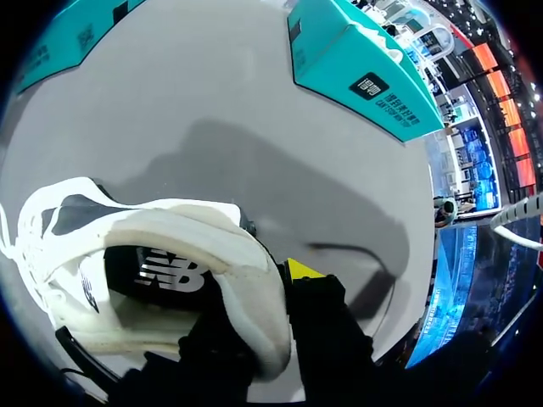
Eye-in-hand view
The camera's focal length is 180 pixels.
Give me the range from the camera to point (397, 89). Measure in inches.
8.5 in.
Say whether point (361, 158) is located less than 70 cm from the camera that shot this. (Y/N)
Y.
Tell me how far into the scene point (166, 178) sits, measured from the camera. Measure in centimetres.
15.9 cm.
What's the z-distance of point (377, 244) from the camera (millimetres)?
280 mm.
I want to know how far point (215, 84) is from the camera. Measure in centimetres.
19.5 cm.
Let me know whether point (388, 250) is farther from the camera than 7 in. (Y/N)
Y.
